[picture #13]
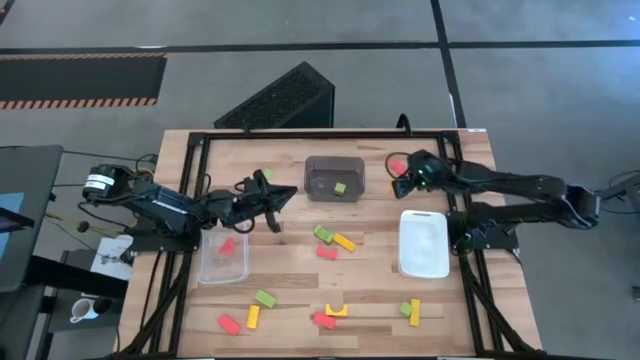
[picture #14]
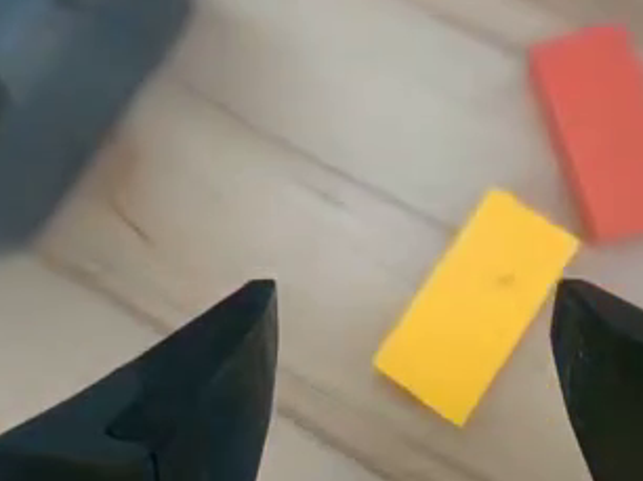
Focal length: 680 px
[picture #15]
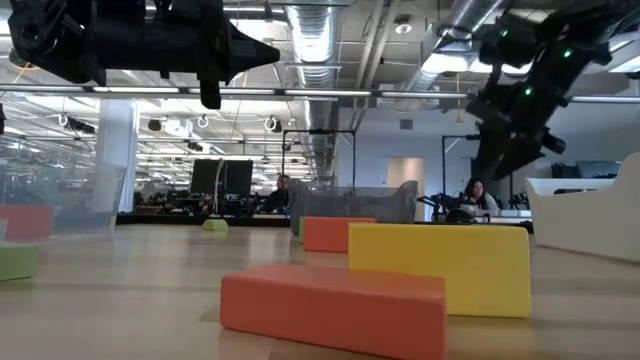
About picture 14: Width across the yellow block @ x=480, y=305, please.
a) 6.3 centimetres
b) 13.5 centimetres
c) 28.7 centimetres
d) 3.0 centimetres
d

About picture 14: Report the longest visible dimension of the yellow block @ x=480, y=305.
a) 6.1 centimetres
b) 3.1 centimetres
a

